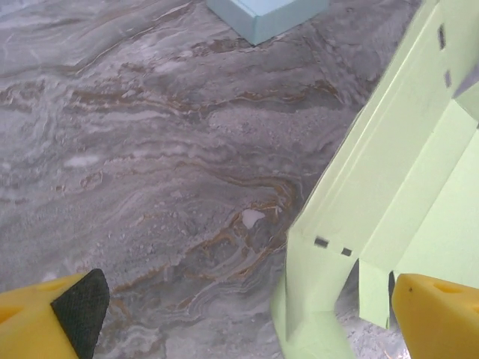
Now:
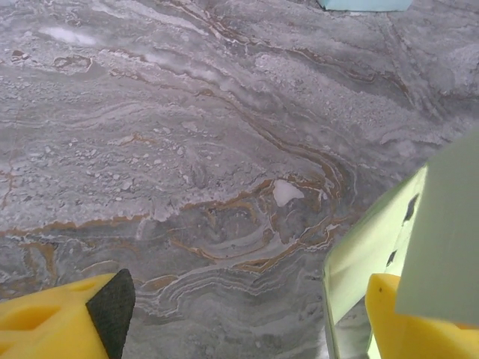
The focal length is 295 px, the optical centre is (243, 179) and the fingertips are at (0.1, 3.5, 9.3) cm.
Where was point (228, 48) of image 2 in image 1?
[186, 120]
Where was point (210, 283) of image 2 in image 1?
[215, 293]
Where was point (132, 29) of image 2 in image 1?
[118, 136]
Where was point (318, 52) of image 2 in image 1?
[255, 90]
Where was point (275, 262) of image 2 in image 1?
[253, 268]
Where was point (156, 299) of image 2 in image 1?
[187, 312]
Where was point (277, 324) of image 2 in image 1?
[262, 305]
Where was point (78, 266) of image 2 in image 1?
[138, 307]
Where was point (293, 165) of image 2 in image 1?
[253, 195]
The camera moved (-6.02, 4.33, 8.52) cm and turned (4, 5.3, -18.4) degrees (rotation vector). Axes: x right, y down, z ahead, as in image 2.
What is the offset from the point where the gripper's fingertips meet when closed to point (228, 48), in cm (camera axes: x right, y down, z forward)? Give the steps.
In image 1: (186, 120)
Lens distortion: small
Corrected for the turn = (186, 120) rotated by (-4, -5.3, 18.4) degrees = (177, 121)
Parallax in y = 121 - 48 = 73 px
Pixels from centre = 121 - 179 = -58 px
Depth = (focal length · move down - pixels from centre · move ahead) / parallax = (295 · 4.33 - (-58) · 8.52) / 73 = (1277.35 - (-494.16)) / 73 = 1771.51 / 73 = 24.3 cm
Right of the camera ≈ -1.2 cm
Down from the camera ≈ -10.9 cm
From the fingertips = (right, down, depth) - fingertips = (-1.2, -10.9, 24.3) - (0.1, 3.5, 9.3) = (-1.3, -14.4, 15.0) cm
Is that point where the fingertips would close? no
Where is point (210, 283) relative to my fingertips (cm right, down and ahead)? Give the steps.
In image 1: (215, 293)
Lens distortion: small
Corrected for the turn = (215, 293) rotated by (-4, -5.3, 18.4) degrees = (147, 299)
Parallax in x = 147 - 210 = -63 px
Pixels from centre = 147 - 243 = -96 px
Depth = (focal length · move right - pixels from centre · move ahead) / parallax = (295 · (-6.02) - (-96) · 8.52) / (-63) = (-1775.9 - (-817.92)) / (-63) = -957.98 / (-63) = 15.2 cm
Right of the camera = (x - centre x) · depth / focal length = (210 - 243) · 15.2 / 295 = -1.7 cm
Down from the camera = (y - centre y) · depth / focal length = (283 - 179) · 15.2 / 295 = 5.4 cm
From the fingertips = (right, down, depth) - fingertips = (-1.7, 5.4, 15.2) - (0.1, 3.5, 9.3) = (-1.8, 1.9, 5.9) cm
Is that point where the fingertips would close? no
